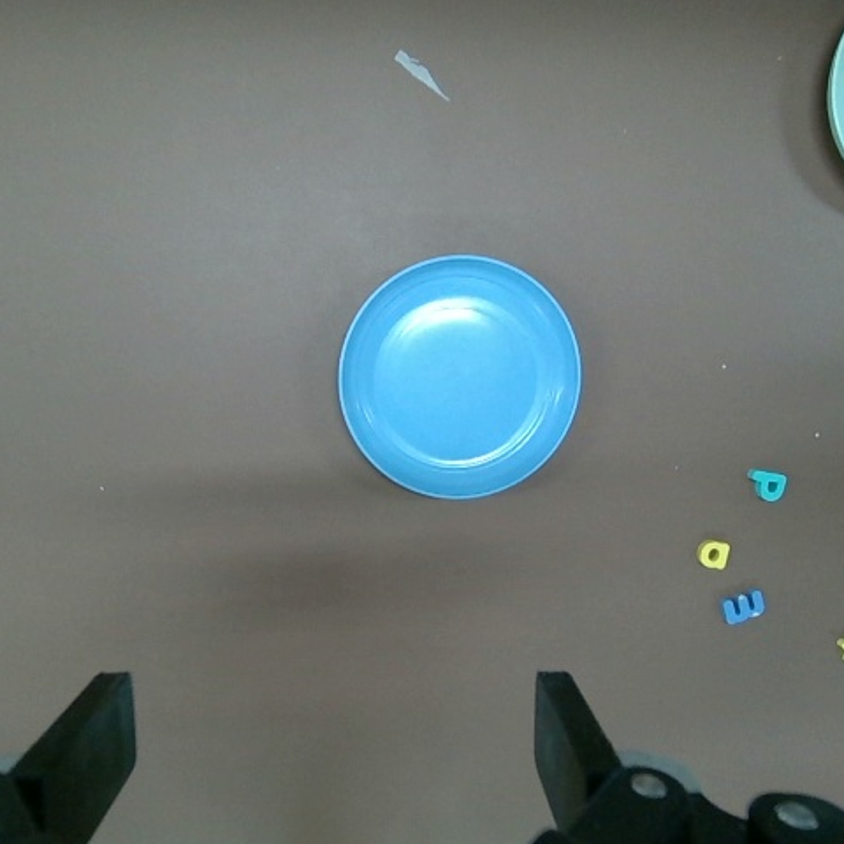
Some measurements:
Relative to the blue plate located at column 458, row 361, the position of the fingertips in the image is lower.
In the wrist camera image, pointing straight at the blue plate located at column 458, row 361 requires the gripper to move up.
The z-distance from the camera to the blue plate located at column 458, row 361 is 56.6 cm.
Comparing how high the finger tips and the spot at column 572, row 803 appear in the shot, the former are higher.
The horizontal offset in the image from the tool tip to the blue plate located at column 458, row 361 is 7.4 cm right.
